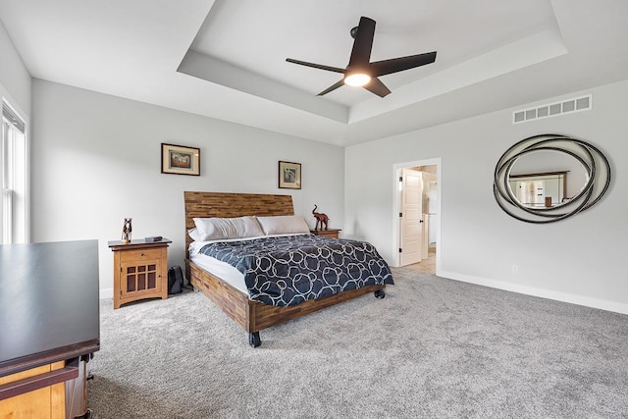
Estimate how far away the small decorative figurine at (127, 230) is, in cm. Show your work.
Endpoints: (128, 217), (125, 243)
Actual size ≈ 31.6 cm
Apparent size = √((128 - 125)² + (243 - 217)²) = 26 px
Focal length ≈ 270 px
Depth = focal length · actual size / apparent size = 270 · 31.6 / 26 = 328.2 cm
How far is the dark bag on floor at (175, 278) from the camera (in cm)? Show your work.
Endpoints: (175, 265), (175, 294)
Actual size ≈ 38.5 cm
Apparent size = 294 - 265 = 29 px
Depth = focal length · actual size / apparent size = 270 · 38.5 / 29 = 358.4 cm
